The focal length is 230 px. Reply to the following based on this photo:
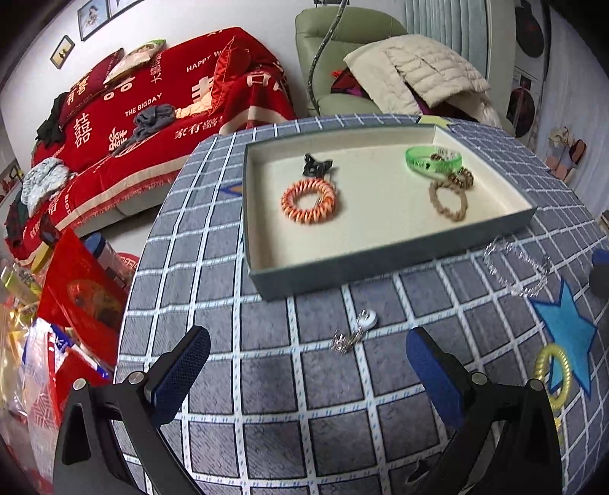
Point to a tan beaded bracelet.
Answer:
(449, 201)

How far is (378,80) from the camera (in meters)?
0.575

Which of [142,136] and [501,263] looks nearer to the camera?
[501,263]

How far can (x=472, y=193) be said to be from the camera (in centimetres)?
22.0

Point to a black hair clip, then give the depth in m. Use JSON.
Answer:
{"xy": [318, 164], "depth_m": 0.238}

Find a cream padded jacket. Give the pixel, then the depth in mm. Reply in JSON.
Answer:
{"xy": [418, 72], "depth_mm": 480}

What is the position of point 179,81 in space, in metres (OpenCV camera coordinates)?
(-0.794, -1.114, 0.976)

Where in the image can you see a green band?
(432, 162)

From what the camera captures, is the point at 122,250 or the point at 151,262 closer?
the point at 151,262

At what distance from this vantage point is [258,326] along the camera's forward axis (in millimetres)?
153

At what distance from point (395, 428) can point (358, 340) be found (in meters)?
0.061

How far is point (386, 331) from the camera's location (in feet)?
0.464

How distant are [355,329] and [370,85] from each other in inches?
31.11

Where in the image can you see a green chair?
[335, 42]

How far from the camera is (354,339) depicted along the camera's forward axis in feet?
0.462

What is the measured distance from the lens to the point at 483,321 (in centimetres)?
13.3

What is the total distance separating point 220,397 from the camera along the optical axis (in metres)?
0.123

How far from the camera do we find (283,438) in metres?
0.106

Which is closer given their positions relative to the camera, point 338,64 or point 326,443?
point 326,443

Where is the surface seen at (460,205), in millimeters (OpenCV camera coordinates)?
(162, -58, 205)

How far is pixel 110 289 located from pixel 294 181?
1.407 ft

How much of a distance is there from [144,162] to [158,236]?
3.092 feet

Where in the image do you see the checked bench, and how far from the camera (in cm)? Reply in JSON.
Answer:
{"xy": [266, 419], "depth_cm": 11.4}
